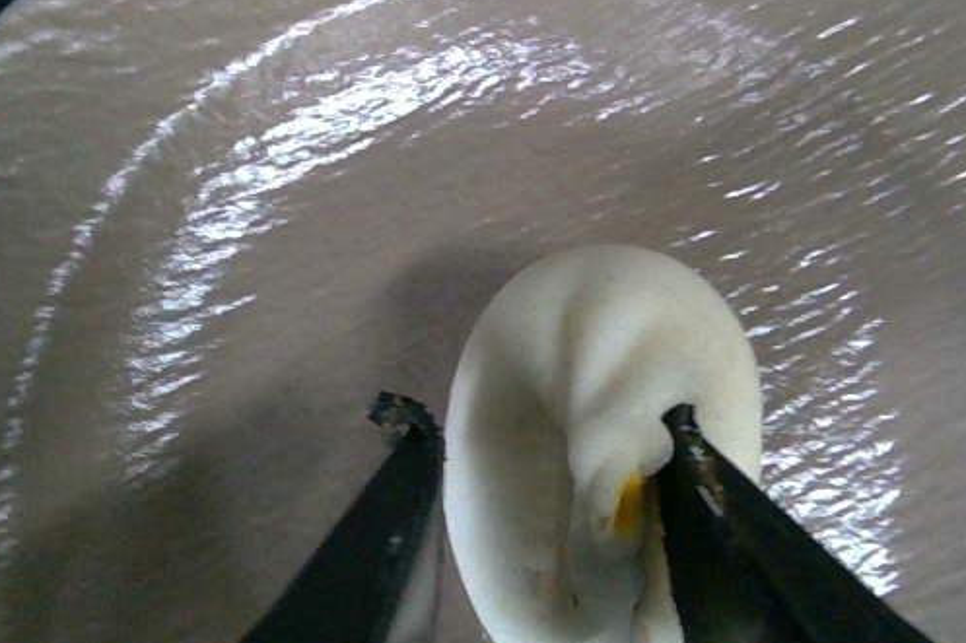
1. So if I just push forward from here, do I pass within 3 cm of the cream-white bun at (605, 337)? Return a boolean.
true
